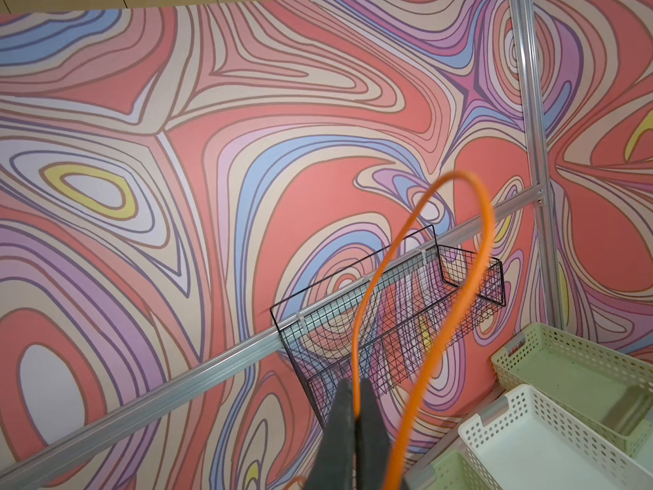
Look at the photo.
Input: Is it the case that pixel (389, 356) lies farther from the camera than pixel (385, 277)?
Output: yes
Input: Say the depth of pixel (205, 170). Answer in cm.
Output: 45.4
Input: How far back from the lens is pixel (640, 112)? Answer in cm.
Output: 49.4
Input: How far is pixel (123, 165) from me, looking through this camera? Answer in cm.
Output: 41.6
